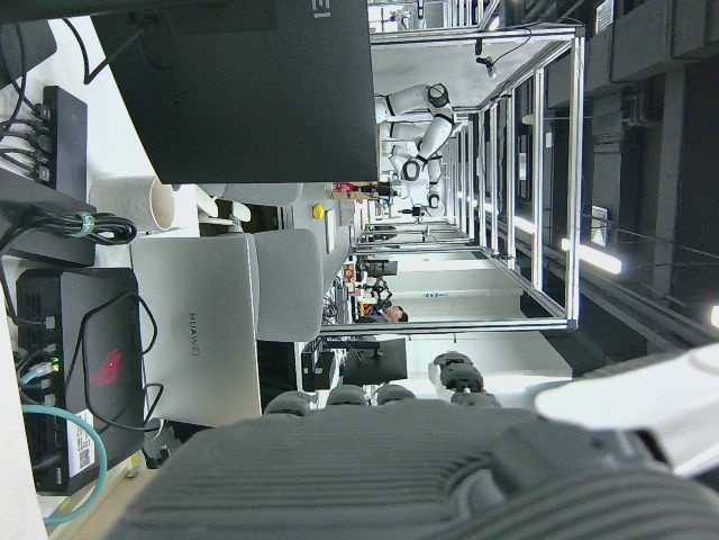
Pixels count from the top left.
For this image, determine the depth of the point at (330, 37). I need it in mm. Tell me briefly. The camera is 586 millimetres from the point at (330, 37).
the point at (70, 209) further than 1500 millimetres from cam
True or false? false
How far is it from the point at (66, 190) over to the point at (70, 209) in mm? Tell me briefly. ~74 millimetres
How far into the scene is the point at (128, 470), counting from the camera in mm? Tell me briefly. 786 millimetres from the camera.
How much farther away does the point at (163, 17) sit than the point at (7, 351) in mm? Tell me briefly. 107 millimetres behind.
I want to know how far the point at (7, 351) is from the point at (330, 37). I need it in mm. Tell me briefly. ~461 millimetres
